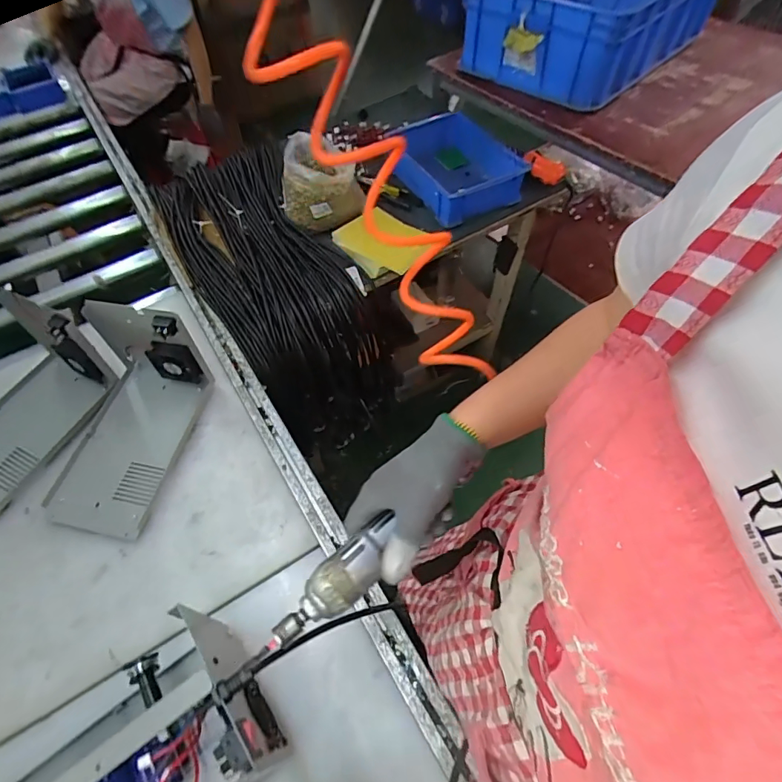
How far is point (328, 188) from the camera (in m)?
0.92
